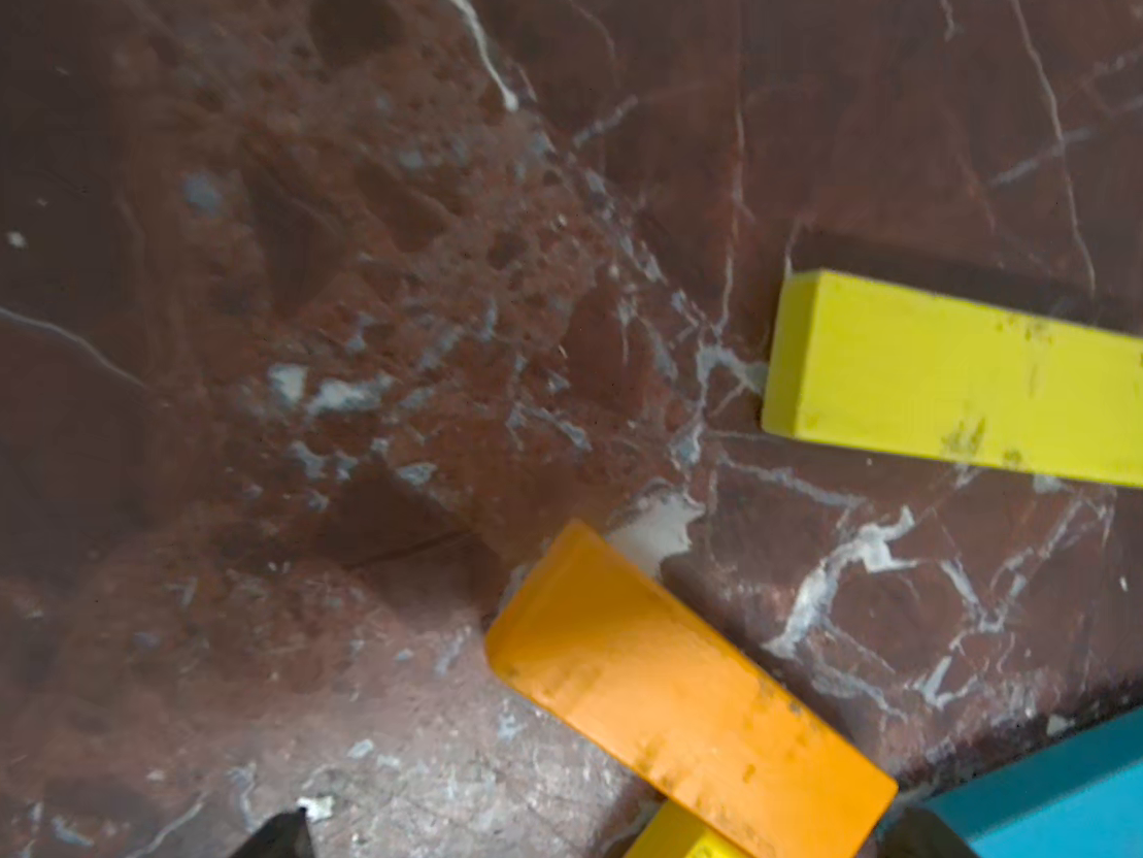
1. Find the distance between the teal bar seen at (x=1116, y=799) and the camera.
16cm
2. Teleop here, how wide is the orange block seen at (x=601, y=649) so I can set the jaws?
3cm
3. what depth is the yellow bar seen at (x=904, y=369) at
13cm
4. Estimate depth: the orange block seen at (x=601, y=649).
12cm
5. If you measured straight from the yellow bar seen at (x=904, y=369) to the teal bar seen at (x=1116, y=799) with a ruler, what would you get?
11cm
